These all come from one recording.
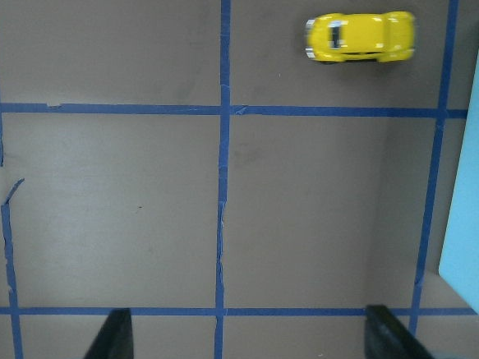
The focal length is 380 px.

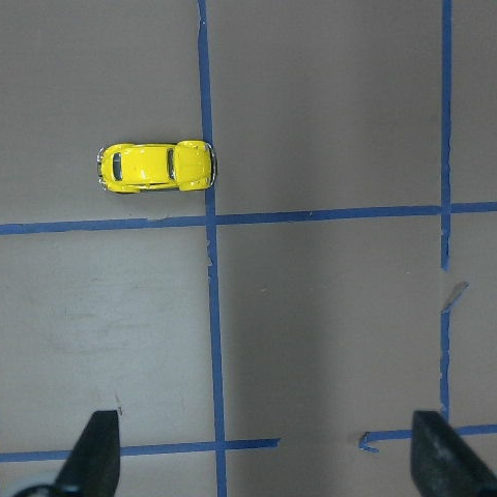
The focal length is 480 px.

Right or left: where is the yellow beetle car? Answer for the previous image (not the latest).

Right

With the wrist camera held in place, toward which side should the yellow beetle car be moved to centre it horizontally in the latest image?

Right

